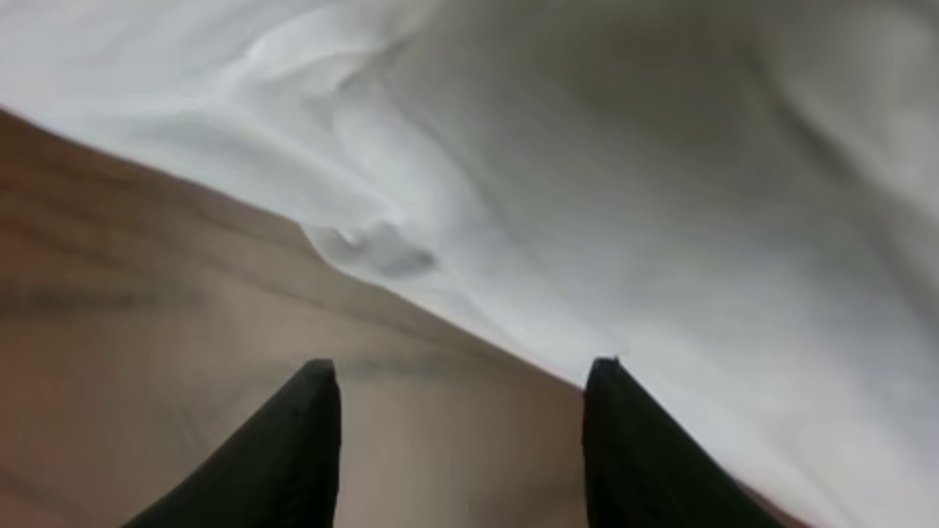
How far ahead, along the approach direction, is the cloth seen at (672, 92) from the gripper fingers? A rough figure will do. -> 10 centimeters
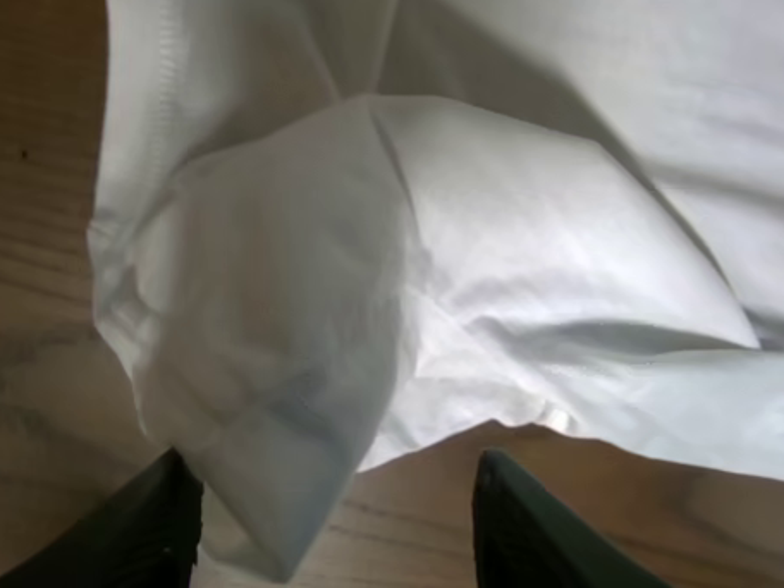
How far ahead, along the approach direction, is the cloth seen at (487, 189) from the gripper fingers? A rough figure will do. -> 12 centimeters
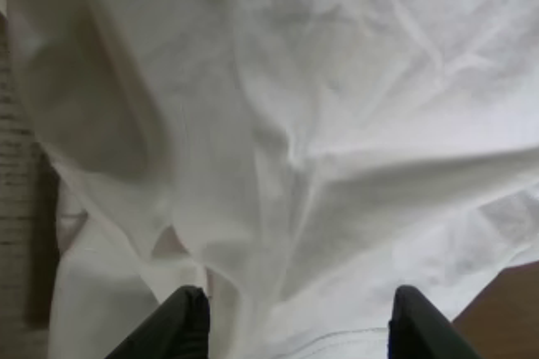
How far ahead, along the approach direction, is the cloth seen at (369, 40) from the gripper fingers? A rough figure will do. -> 9 centimeters
